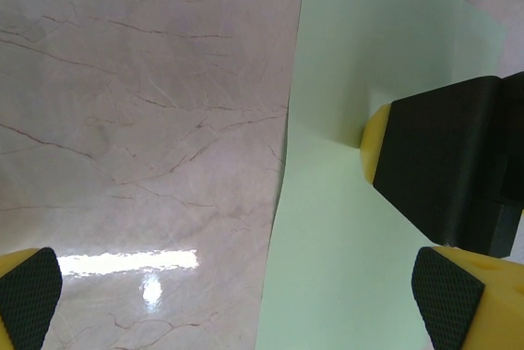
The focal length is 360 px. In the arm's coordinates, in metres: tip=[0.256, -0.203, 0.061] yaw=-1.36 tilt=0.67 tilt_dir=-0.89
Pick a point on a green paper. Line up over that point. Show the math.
Green paper: at (387, 33)
Spot straight below the gripper: (160, 211)
Gap right in the picture ≈ 0.123 m
Gap up in the picture ≈ 0.067 m
Picture right, in the arm's axes = (cos(yaw), sin(yaw)) = (cos(-1.36), sin(-1.36)) = (0.209, -0.978)
Picture up, in the arm's axes = (-sin(yaw), cos(yaw)) = (0.978, 0.209)
Move = gap right × picture right + gap up × picture up = 0.123 × (0.209, -0.978) + 0.067 × (0.978, 0.209) = (0.091, -0.106) m
Target = tip + move = (0.256, -0.203) + (0.091, -0.106) = (0.347, -0.309) m
Length of the move = √(0.091² + (-0.106)²) = 0.140 m
Lined up before the move (within 0.02 m)? 0.140 ≥ 0.02, so no
